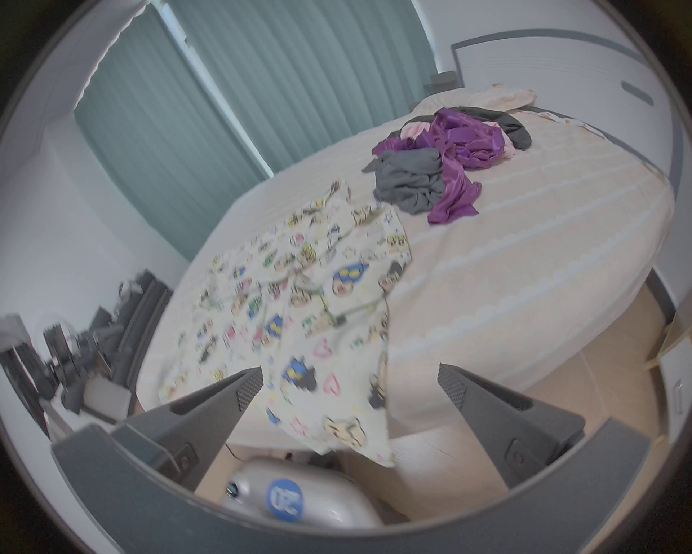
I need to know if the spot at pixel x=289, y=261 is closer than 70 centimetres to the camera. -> Yes
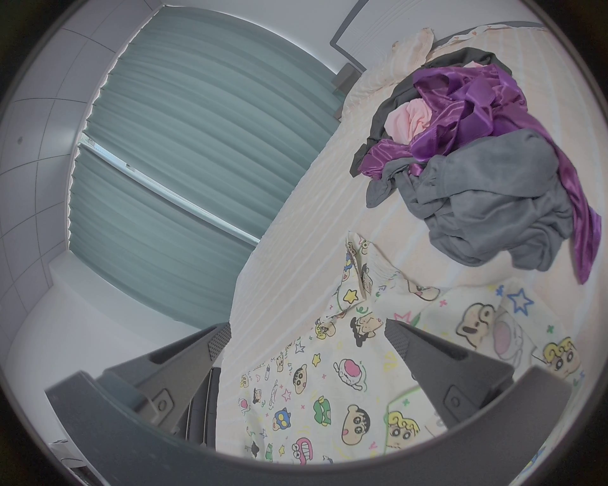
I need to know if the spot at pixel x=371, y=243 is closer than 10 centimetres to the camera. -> No
